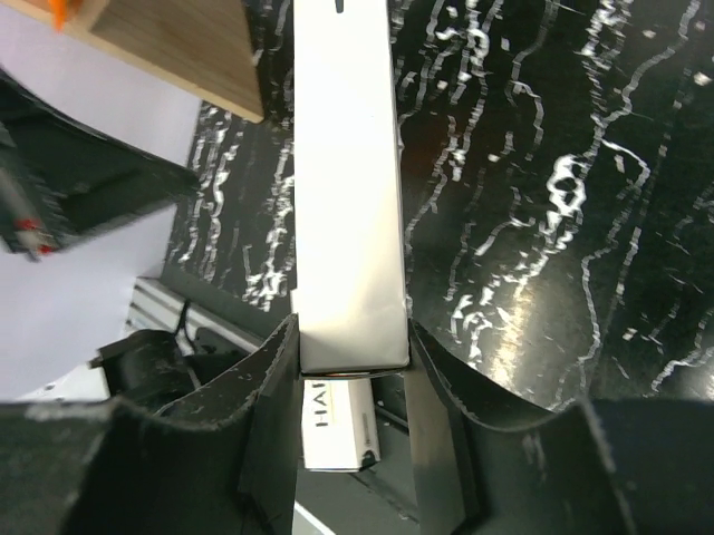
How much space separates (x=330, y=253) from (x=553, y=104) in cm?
27.4

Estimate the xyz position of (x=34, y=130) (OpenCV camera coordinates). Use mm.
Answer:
(-153, -66, 202)

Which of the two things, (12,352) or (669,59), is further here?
(12,352)

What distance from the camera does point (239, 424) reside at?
0.064 metres

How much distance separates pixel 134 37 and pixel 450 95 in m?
0.313

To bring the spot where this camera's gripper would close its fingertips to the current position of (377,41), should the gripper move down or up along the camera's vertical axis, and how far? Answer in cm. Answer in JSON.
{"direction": "up", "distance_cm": 9.7}

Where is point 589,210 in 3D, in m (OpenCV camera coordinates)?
(0.159, -0.043, 0.302)

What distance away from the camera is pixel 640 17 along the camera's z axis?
295 mm

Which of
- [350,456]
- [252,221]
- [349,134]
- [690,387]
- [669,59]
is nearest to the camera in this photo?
[349,134]

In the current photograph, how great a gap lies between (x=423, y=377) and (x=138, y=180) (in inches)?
7.93

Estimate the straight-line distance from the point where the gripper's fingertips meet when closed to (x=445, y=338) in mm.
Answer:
224

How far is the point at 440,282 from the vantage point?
0.367m

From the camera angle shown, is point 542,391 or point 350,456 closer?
point 542,391

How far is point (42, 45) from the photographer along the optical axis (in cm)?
53.9

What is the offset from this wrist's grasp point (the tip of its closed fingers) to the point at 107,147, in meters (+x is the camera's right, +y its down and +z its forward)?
(-0.129, -0.084, 0.073)

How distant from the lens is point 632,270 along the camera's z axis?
0.282 meters

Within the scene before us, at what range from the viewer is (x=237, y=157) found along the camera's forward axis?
0.568 m

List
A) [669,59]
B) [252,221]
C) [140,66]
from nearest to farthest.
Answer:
[669,59] → [140,66] → [252,221]

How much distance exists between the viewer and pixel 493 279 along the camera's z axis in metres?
0.339

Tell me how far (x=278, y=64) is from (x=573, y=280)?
43.3 centimetres

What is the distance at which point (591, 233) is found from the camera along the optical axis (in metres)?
0.300

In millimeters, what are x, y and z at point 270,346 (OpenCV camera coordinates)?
(-24, 19, 113)

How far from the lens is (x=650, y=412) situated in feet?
0.108

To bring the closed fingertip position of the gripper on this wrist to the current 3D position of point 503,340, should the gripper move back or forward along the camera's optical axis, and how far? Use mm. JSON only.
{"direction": "forward", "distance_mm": 180}

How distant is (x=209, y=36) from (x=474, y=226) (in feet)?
1.328

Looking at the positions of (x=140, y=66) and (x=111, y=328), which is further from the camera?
(x=111, y=328)

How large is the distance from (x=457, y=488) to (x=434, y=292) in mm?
310
